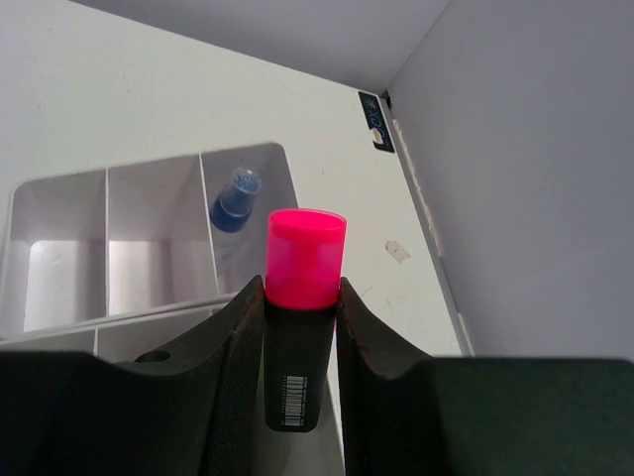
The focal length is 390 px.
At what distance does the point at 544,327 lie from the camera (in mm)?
375

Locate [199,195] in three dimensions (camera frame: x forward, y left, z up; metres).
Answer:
(0.232, 0.070, 0.029)

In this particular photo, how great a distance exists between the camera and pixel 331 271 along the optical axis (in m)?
0.130

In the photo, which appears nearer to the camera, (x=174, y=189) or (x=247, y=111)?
(x=174, y=189)

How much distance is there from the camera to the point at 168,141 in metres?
0.371

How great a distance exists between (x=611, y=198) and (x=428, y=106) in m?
0.282

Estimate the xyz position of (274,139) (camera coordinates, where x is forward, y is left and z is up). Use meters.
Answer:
(0.440, 0.048, 0.119)

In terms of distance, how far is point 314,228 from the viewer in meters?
0.122

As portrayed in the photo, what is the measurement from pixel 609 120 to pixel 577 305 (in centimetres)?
16.4

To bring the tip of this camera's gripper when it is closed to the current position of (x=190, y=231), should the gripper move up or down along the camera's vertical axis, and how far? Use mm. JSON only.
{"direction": "up", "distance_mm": 25}

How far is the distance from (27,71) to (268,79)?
25.1 cm

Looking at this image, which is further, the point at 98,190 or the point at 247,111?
the point at 247,111

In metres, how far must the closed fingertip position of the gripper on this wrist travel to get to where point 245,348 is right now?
0.051

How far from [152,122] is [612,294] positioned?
441mm

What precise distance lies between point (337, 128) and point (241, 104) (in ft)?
0.420

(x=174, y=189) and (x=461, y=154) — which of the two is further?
(x=461, y=154)

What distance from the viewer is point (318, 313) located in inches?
5.32

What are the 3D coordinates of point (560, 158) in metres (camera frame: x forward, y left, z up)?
(0.368, -0.233, 0.082)

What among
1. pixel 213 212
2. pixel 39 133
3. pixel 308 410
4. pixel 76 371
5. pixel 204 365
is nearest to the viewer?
pixel 76 371

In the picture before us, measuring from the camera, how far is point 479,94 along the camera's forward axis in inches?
18.12

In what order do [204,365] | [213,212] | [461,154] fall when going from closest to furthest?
1. [204,365]
2. [213,212]
3. [461,154]

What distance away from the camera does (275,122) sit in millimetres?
454

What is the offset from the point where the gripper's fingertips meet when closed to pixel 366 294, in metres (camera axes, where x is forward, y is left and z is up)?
(0.244, -0.056, -0.034)

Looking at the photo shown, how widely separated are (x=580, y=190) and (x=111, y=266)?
0.403m

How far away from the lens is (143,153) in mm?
352

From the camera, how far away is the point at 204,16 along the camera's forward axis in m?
0.476

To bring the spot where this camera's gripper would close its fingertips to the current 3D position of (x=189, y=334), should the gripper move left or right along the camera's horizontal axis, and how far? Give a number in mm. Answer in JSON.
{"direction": "left", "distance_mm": 24}
